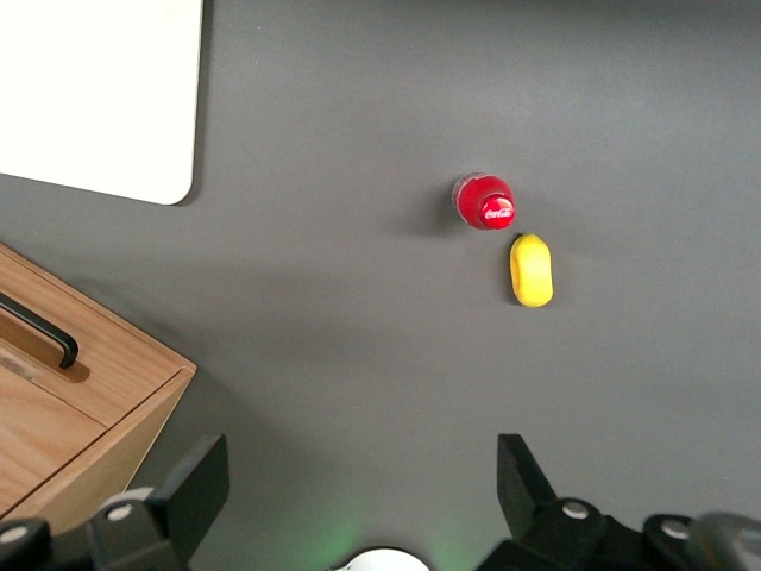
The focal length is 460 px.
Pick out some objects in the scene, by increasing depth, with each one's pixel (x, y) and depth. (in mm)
1. red Coca-Cola bottle: [484, 201]; 370 mm
2. wooden cabinet: [73, 438]; 432 mm
3. yellow mango: [530, 267]; 506 mm
4. white board: [99, 95]; 524 mm

